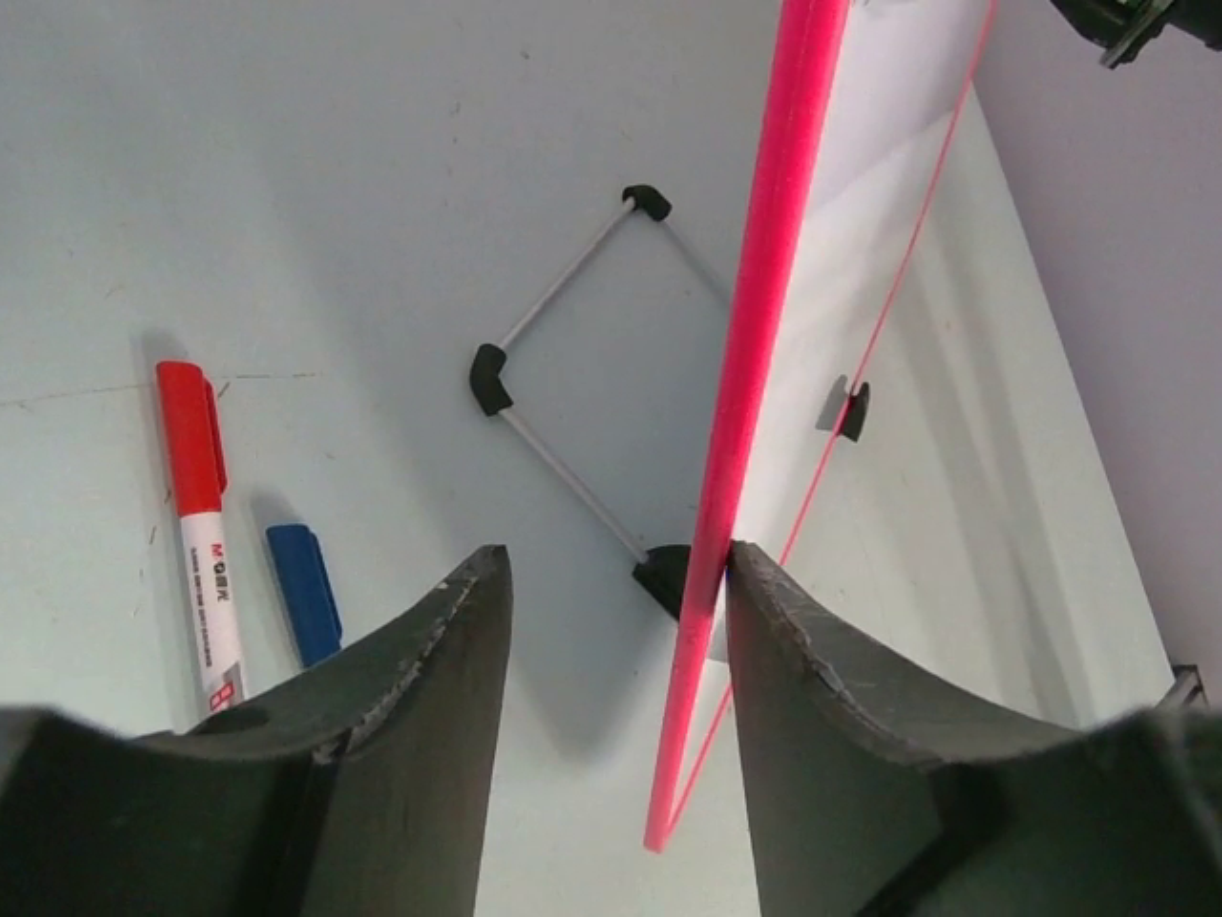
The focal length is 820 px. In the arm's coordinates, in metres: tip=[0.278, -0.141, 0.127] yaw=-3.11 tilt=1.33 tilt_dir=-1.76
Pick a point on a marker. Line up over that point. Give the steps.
Marker: at (182, 383)
Where the gripper would land: (615, 564)
Offset right in the image ~ -0.056 m
Offset up in the image ~ 0.063 m
Image right, in the arm's axes = (cos(yaw), sin(yaw)) = (cos(-3.11), sin(-3.11)) = (-1.000, -0.032)
Image up, in the arm's axes = (-sin(yaw), cos(yaw)) = (0.032, -1.000)
Move = offset right * image right + offset up * image up = -0.056 * (-1.000, -0.032) + 0.063 * (0.032, -1.000) = (0.058, -0.061) m
Goal = tip + move = (0.278, -0.141) + (0.058, -0.061) = (0.336, -0.202) m
Length of the move = sqrt(0.058**2 + (-0.061)**2) = 0.084 m
Already lined up (within 0.02 m)? 0.084 >= 0.02, so no
